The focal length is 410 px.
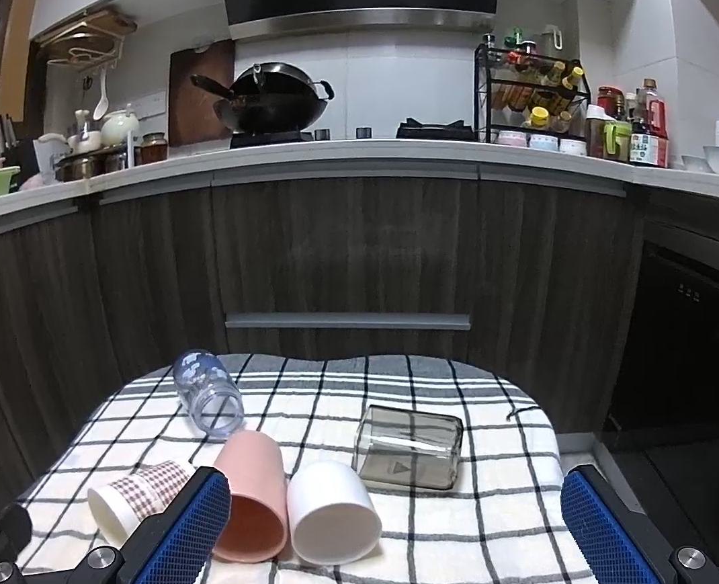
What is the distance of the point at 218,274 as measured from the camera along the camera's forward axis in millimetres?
934

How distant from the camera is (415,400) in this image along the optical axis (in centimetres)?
49.1

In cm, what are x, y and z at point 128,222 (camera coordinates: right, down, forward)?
(-57.7, -19.1, 91.3)

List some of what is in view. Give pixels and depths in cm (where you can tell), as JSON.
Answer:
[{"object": "patterned paper cup", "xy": [136, 498], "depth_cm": 25.1}, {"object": "clear bluish cup", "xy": [207, 393]}, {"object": "pink cup", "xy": [251, 495], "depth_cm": 25.2}, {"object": "smoky grey square cup", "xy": [408, 444], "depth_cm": 33.9}, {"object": "white cup", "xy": [331, 514], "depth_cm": 24.9}, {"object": "wok", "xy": [271, 103], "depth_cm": 97.2}]

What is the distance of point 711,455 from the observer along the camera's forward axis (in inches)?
18.64

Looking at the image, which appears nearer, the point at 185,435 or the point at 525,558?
the point at 525,558

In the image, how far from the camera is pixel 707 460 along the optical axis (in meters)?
0.48

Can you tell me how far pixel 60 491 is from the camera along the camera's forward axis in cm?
31.3

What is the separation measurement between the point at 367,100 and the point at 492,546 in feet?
4.42

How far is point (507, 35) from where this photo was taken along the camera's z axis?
113.8 centimetres

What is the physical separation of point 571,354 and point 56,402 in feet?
4.11

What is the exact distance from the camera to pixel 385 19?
116.4cm

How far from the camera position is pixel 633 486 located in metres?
0.72

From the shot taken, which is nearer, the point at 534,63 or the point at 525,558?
the point at 525,558

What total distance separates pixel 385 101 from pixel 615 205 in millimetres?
832

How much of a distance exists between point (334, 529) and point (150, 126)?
157.5 centimetres

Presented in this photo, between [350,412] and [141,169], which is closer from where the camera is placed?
[350,412]

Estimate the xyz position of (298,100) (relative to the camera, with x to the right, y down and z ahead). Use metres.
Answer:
(-0.165, -0.505, 0.997)
